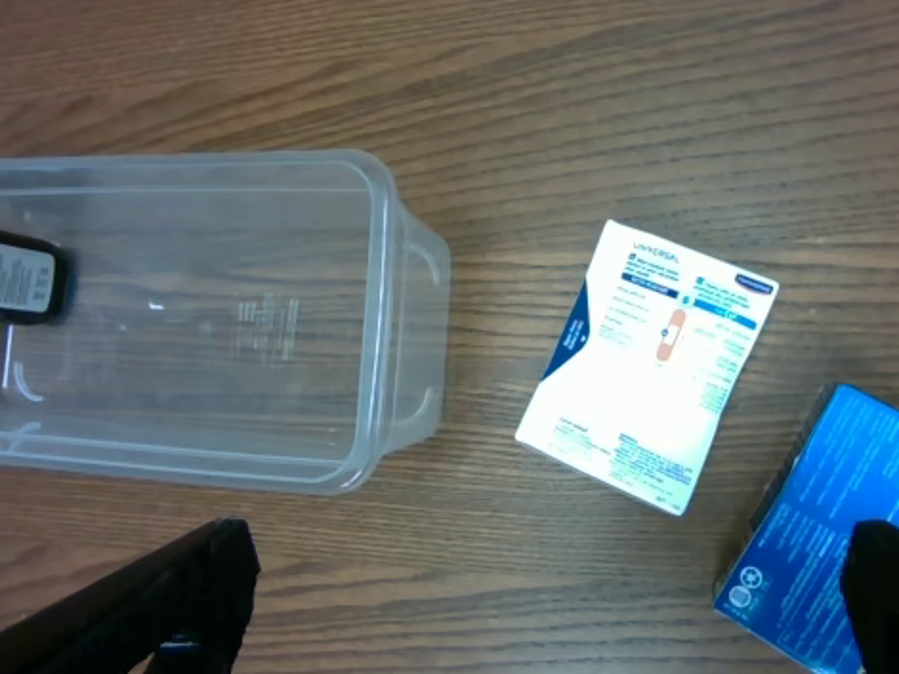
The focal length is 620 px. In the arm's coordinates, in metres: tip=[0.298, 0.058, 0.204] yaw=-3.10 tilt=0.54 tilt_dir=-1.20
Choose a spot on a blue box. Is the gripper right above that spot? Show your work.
Blue box: at (878, 466)
Where the gripper would land: (621, 441)
Offset right in the picture ≈ 0.105 m
Offset up in the picture ≈ -0.008 m
Picture right, in the arm's axes = (cos(yaw), sin(yaw)) = (cos(-3.10), sin(-3.10)) = (-0.999, -0.042)
Picture up, in the arm's axes = (-sin(yaw), cos(yaw)) = (0.042, -0.999)
Move = offset right × picture right + offset up × picture up = 0.105 × (-0.999, -0.042) + (-0.008) × (0.042, -0.999) = (-0.105, 0.004) m
New position = tip + move = (0.298, 0.058) + (-0.105, 0.004) = (0.193, 0.062) m
Length of the move = √((-0.105)² + 0.004²) = 0.105 m
Lined up (within 0.02 m)? 0.105 ≥ 0.02, so no
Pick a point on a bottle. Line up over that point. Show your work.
Bottle: at (4, 272)
Where the gripper would land: (621, 441)
Offset right in the picture ≈ -0.343 m
Offset up in the picture ≈ 0.085 m
Picture right, in the arm's axes = (cos(yaw), sin(yaw)) = (cos(-3.10), sin(-3.10)) = (-0.999, -0.042)
Picture up, in the arm's axes = (-sin(yaw), cos(yaw)) = (0.042, -0.999)
Move = offset right × picture right + offset up × picture up = -0.343 × (-0.999, -0.042) + 0.085 × (0.042, -0.999) = (0.346, -0.071) m
New position = tip + move = (0.298, 0.058) + (0.346, -0.071) = (0.644, -0.013) m
Length of the move = √(0.346² + (-0.071)²) = 0.353 m
Lined up before the move (within 0.02 m)? 0.353 ≥ 0.02, so no
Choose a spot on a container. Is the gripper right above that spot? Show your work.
Container: at (233, 369)
Where the gripper would land: (621, 441)
Offset right in the picture ≈ -0.225 m
Offset up in the picture ≈ 0.031 m
Picture right, in the arm's axes = (cos(yaw), sin(yaw)) = (cos(-3.10), sin(-3.10)) = (-0.999, -0.042)
Picture up, in the arm's axes = (-sin(yaw), cos(yaw)) = (0.042, -0.999)
Move = offset right × picture right + offset up × picture up = -0.225 × (-0.999, -0.042) + 0.031 × (0.042, -0.999) = (0.226, -0.022) m
New position = tip + move = (0.298, 0.058) + (0.226, -0.022) = (0.524, 0.036) m
Length of the move = √(0.226² + (-0.022)²) = 0.227 m
Lined up (within 0.02 m)? 0.227 ≥ 0.02, so no
